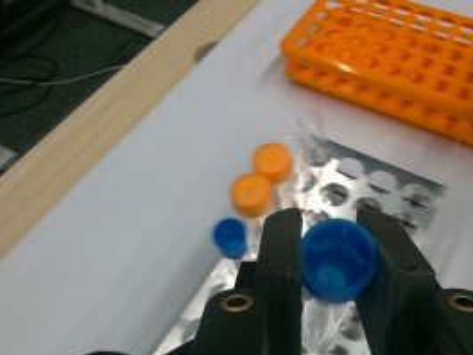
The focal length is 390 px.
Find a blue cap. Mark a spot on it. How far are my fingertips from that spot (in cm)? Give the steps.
Where the fingertips would meet: at (325, 241), depth: about 11.4 cm
Blue cap: at (337, 242), depth: about 9.2 cm
Forward = object depth - fingertip depth = 9.2 - 11.4 = -2.2 cm
Right of the fingertips: about 0.1 cm
Down from the fingertips: about -0.1 cm
Total distance = sqrt(forward^2 + right^2 + down^2) = sqrt((-2.2)^2 + 0.1^2 + (-0.1)^2) = 2.2 cm
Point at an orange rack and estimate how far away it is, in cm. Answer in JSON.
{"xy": [438, 67], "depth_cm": 34.8}
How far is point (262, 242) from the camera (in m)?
0.090
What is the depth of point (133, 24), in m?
1.547
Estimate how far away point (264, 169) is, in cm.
20.0
